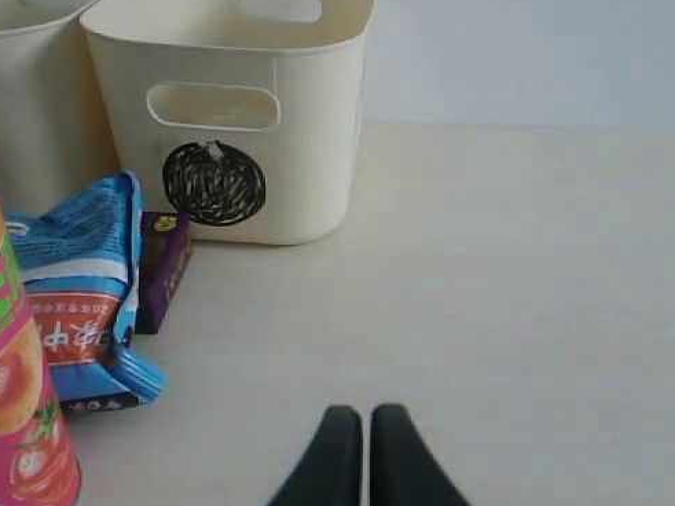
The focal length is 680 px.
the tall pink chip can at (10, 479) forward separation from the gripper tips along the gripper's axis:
114 millimetres
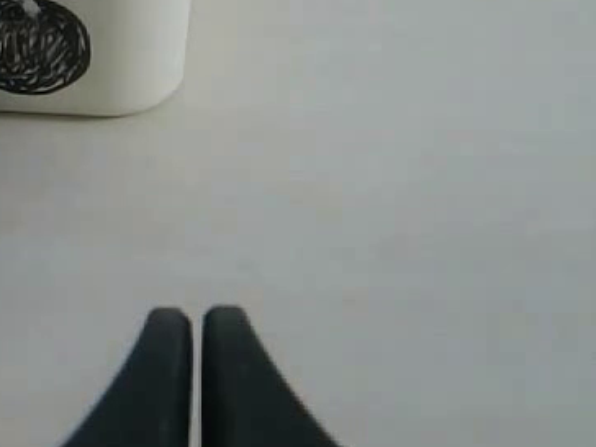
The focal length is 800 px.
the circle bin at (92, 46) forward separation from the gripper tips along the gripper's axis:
332 millimetres
